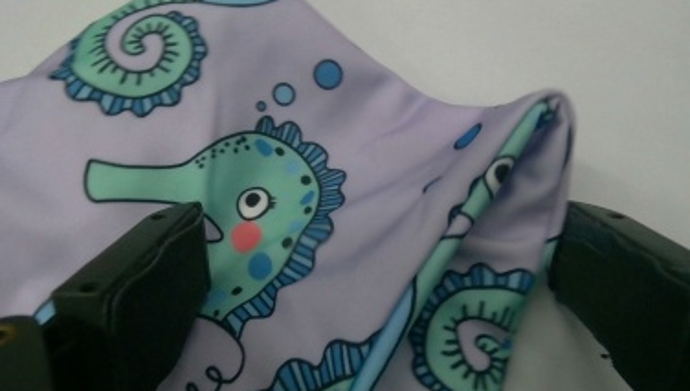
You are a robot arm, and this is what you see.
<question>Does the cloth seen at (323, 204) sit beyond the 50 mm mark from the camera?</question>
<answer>Yes</answer>
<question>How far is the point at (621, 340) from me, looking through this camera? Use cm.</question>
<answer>Its depth is about 6.9 cm.</answer>
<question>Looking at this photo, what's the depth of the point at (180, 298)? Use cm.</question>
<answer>Looks like 7.2 cm.</answer>
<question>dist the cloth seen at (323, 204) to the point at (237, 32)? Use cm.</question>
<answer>~5.2 cm</answer>
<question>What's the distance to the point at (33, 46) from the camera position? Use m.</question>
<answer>Looks like 0.152 m.</answer>
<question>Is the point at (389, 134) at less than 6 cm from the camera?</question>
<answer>No</answer>
